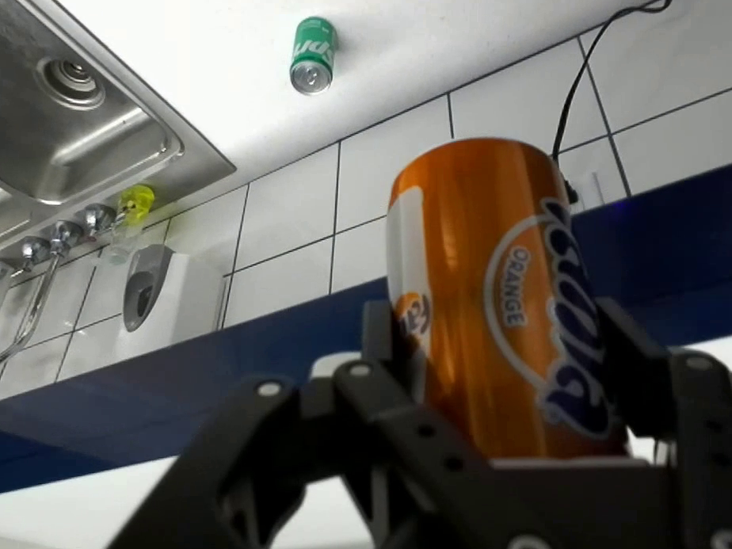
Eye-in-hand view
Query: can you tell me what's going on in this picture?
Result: a black gripper is holding an orange soda can in a kitchen area, with a green can on the white counter, a metal sink and a white tiled wall, all seen at a tilted angle.
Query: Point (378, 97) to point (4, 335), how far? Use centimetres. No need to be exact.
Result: 91 centimeters
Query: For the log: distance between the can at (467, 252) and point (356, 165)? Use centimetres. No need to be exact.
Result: I'd say 79 centimeters.
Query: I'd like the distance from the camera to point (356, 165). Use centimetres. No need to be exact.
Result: Its depth is about 92 centimeters.
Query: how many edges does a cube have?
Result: a cube has 12 edges.
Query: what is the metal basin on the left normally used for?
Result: it's a sink, normally used for washing dishes or hands.
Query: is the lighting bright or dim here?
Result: it's bright, with some of the white areas looking washed out.
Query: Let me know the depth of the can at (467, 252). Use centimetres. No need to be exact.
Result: About 14 centimeters from the camera.
